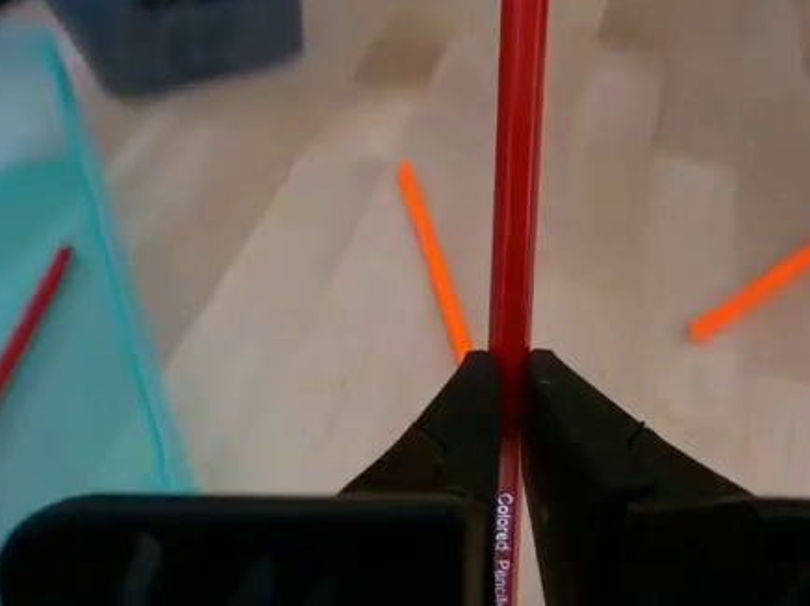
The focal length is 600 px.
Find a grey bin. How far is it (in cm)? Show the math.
Pixel: (177, 10)
Opposite edges: (58, 17), (301, 17)
Size in the image = 301 - 58 = 243 px
Real size ≈ 12.6 cm
Distance = focal length × real size / size in the image = 600 × 12.6 / 243 = 31.1 cm
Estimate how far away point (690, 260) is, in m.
0.301
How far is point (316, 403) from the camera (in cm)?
24.6
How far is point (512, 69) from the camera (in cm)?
9.3
